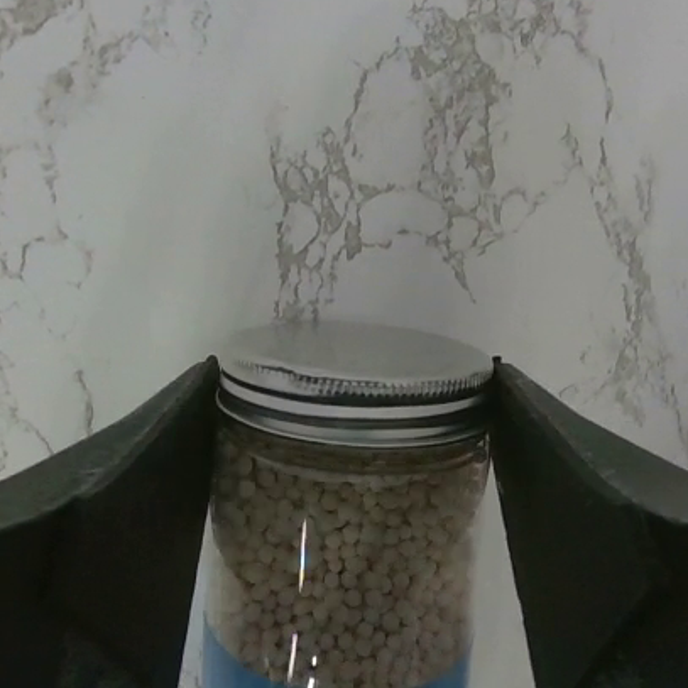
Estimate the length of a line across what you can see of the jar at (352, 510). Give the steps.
True span ≈ 5.3 cm
Edge pixels: (211, 502), (476, 518)
Span in pixels = √((476 − 211)² + (518 − 502)²) = 265 px
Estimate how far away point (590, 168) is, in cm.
18.9
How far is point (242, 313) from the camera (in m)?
0.16
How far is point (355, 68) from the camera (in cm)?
16.5
